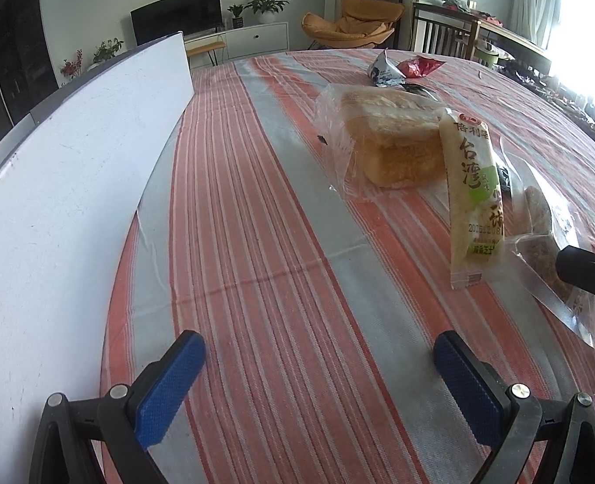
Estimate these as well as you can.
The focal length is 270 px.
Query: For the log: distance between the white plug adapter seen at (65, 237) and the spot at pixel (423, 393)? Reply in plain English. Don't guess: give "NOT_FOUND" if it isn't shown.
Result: NOT_FOUND
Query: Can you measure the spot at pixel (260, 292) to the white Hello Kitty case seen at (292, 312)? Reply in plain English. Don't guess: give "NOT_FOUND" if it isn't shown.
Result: NOT_FOUND
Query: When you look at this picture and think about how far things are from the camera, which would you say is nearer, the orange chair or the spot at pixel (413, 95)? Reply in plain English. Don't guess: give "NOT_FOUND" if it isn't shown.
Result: In this photo, of the orange chair and the spot at pixel (413, 95), the one closer to the camera is the spot at pixel (413, 95).
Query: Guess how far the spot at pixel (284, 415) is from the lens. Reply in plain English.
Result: As far as I can tell, the spot at pixel (284, 415) is 91 mm from the camera.
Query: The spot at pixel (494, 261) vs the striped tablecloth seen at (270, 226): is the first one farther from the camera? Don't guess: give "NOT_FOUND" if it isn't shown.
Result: Nope
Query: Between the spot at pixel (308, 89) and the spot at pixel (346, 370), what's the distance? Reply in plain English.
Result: The straight-line distance between the spot at pixel (308, 89) and the spot at pixel (346, 370) is 304 mm.
